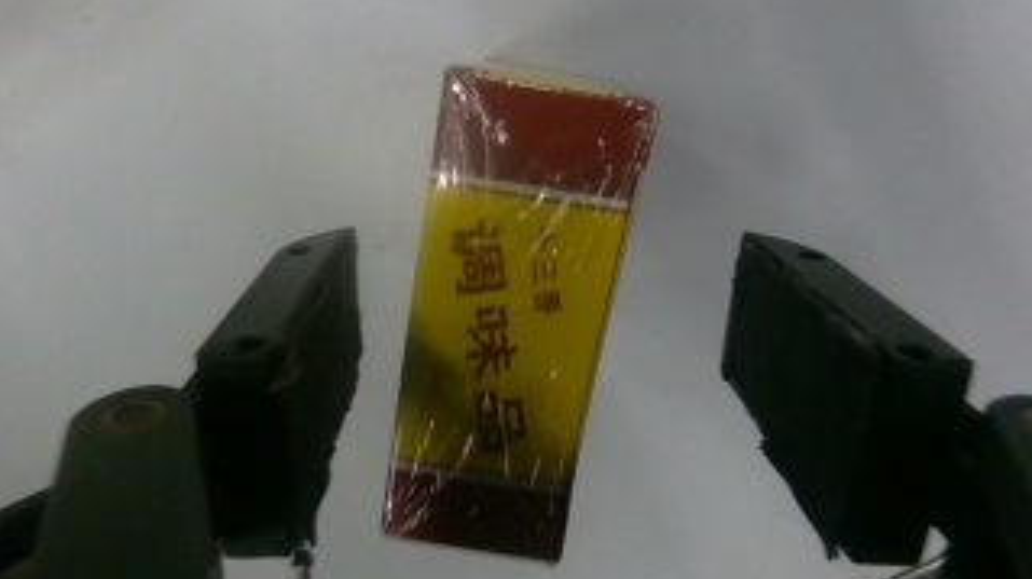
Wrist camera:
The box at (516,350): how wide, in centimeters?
2.3
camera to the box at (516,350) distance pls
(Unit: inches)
3.3
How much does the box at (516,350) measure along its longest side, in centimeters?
6.0
